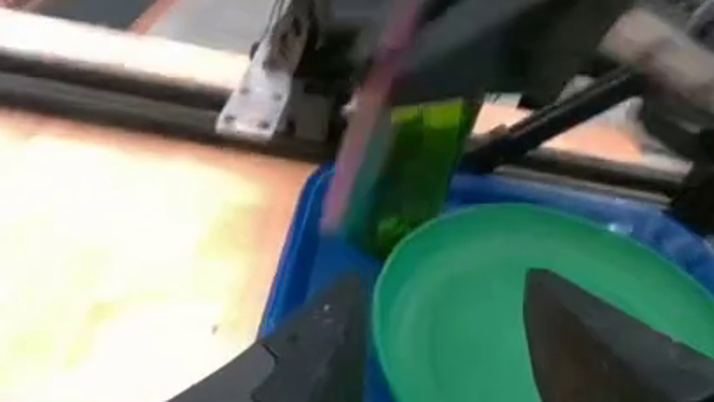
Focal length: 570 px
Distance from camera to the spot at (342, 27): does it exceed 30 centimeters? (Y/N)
Y
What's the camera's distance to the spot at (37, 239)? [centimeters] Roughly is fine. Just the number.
40
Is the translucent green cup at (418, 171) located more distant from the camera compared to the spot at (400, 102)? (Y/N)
Y
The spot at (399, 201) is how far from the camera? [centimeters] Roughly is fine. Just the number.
41
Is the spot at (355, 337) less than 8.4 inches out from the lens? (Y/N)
Y
